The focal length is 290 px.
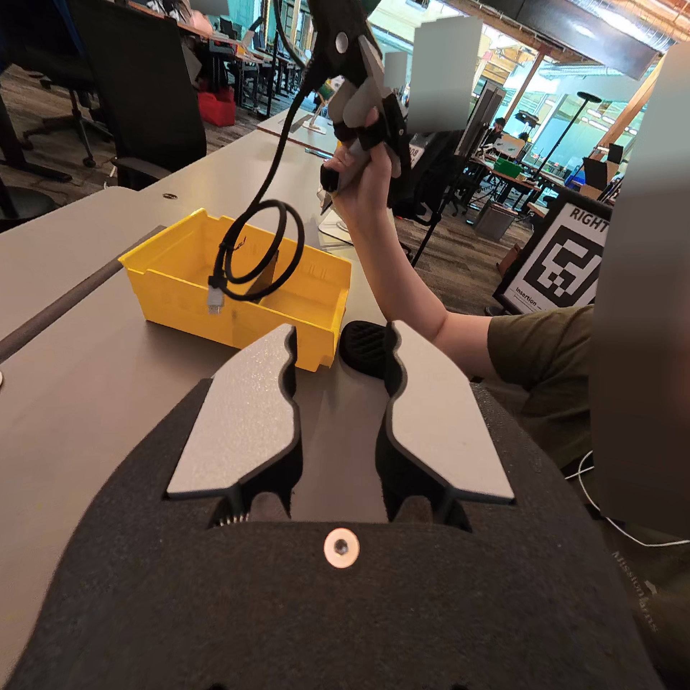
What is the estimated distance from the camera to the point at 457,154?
1587 mm

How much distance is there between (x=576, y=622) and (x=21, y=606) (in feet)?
1.16

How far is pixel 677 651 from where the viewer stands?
23.4cm

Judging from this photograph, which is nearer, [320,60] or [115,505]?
[115,505]

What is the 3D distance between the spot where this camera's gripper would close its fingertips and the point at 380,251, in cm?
32.2

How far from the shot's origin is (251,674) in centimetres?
3.7

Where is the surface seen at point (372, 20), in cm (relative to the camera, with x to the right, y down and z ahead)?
(46.6, -542.6, 484.3)

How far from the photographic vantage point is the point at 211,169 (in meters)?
0.99

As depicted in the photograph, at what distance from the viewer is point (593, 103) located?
4.76 meters

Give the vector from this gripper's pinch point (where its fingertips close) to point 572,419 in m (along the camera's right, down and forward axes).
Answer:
(0.301, 0.108, 0.238)

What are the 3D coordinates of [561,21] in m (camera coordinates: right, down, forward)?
(3.120, -4.664, 4.172)

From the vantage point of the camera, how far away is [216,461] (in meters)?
0.07

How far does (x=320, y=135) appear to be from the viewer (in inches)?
75.95

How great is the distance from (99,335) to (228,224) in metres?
0.27

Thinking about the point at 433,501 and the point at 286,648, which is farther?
the point at 433,501

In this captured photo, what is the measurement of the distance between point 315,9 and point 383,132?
0.12 metres

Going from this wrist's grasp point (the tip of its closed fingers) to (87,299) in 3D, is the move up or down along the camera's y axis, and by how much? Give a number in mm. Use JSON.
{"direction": "up", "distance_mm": 57}

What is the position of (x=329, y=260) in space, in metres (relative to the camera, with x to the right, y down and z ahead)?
(-0.029, -0.157, 0.538)

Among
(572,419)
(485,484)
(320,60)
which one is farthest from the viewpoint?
(572,419)

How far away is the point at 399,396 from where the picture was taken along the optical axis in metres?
0.09

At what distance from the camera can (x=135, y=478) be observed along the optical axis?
6.3 cm

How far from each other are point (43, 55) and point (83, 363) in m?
2.74

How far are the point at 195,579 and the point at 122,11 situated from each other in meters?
1.63

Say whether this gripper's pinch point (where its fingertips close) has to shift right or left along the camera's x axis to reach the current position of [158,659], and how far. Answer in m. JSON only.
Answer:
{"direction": "left", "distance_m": 0.023}

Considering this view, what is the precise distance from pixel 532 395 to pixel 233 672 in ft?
1.66

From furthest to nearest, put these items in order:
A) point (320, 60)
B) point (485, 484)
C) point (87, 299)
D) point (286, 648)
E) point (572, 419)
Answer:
point (87, 299), point (572, 419), point (320, 60), point (485, 484), point (286, 648)
